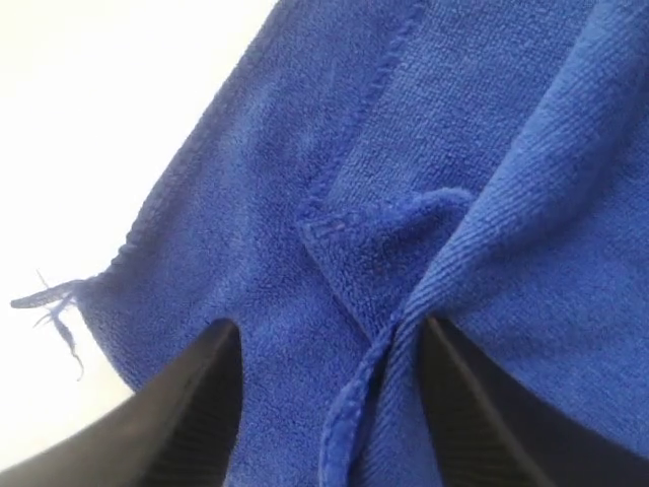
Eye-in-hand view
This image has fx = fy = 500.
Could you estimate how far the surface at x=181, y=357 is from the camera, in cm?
9.6 centimetres
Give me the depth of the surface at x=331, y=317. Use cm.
16.3 centimetres
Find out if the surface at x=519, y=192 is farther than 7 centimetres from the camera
yes
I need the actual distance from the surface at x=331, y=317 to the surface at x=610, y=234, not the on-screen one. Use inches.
3.3 inches
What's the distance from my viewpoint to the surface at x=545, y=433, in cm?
7.1 centimetres
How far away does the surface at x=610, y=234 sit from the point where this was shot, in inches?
5.3 inches
